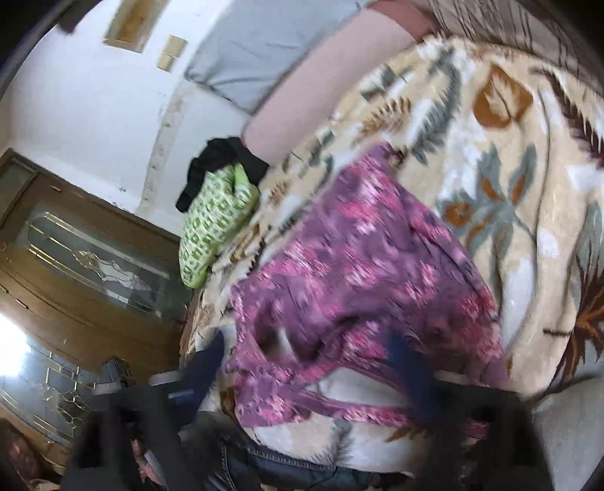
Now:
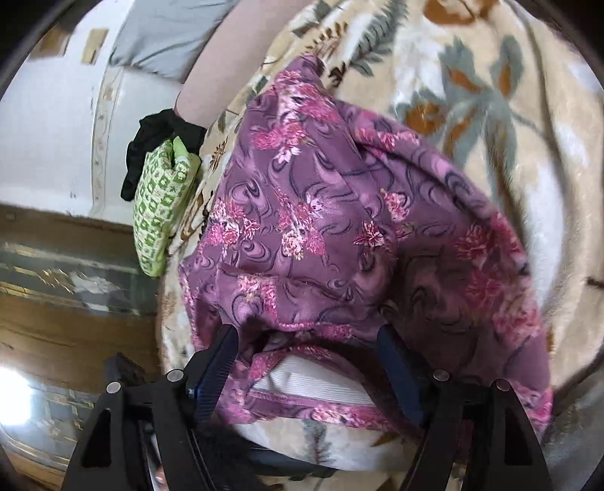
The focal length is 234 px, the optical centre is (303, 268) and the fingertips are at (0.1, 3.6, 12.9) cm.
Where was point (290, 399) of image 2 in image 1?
[328, 401]
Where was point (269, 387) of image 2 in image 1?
[316, 390]
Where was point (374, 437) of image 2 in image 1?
[388, 434]
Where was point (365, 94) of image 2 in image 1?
[419, 182]
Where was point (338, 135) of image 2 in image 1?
[401, 222]
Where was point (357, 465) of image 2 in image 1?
[369, 460]
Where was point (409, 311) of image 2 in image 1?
[427, 342]
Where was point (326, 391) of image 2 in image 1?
[359, 396]
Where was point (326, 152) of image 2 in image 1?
[391, 233]
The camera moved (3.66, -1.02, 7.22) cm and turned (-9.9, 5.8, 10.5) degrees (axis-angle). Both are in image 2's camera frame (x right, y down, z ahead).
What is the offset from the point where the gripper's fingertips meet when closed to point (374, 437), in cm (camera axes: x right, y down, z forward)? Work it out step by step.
In image 1: (388, 434)
Lens distortion: large, but it mostly cancels out here
Corrected for the turn = (388, 434) rotated by (9.9, -5.8, -10.5) degrees = (377, 362)
Disparity in y = 362 - 437 = -75 px
Pixels from centre = 362 - 268 = 94 px
Depth = (focal length · move down - pixels from centre · move ahead) / disparity = (234 · (-1.02) - 94 · 7.22) / (-75) = (-238.68 - 678.68) / (-75) = -917.36 / (-75) = 12.2 cm
Right of the camera ≈ 4.8 cm
Down from the camera ≈ 11.5 cm
From the fingertips = (right, down, depth) - fingertips = (4.8, 11.5, 12.2) - (0.1, 3.6, 12.9) = (4.7, 7.9, -0.7) cm
Would closing now pinch that exact spot? no
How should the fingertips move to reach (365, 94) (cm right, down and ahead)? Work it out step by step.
In image 1: (419, 182)
Lens distortion: too large to triangulate
Estimated depth ≈ 16.2 cm
Right of the camera ≈ 5.6 cm
Down from the camera ≈ -15.6 cm
From the fingertips = (right, down, depth) - fingertips = (5.6, -15.6, 16.2) - (0.1, 3.6, 12.9) = (5.5, -19.2, 3.3) cm
Would closing now pinch that exact spot? no
